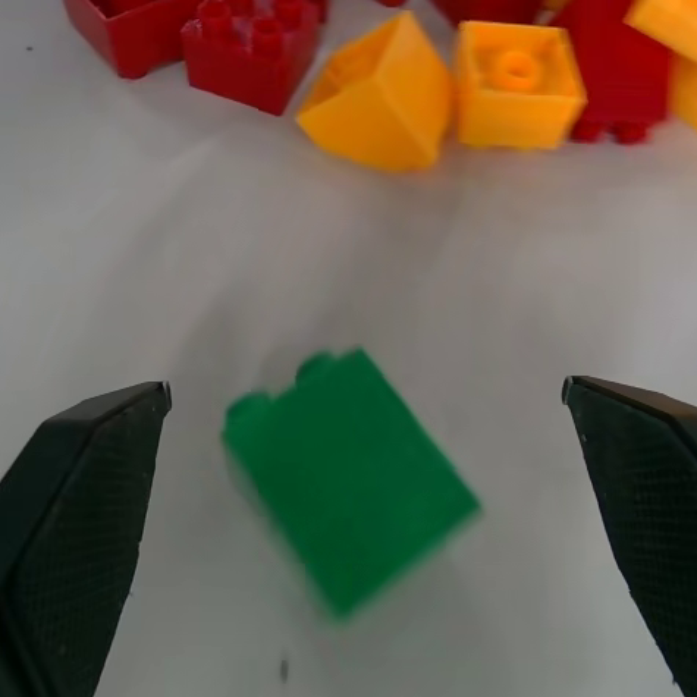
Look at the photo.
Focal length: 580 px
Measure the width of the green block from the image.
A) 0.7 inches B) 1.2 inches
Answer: B
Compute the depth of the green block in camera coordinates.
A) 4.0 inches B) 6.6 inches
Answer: A
